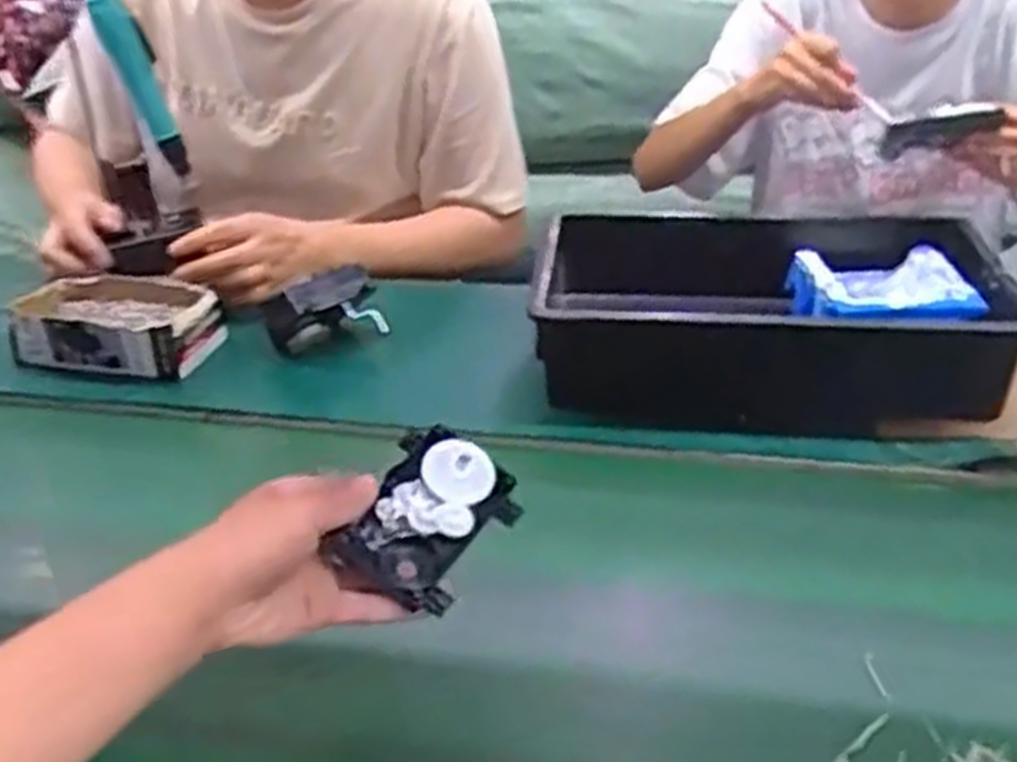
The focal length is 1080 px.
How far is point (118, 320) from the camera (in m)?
1.052
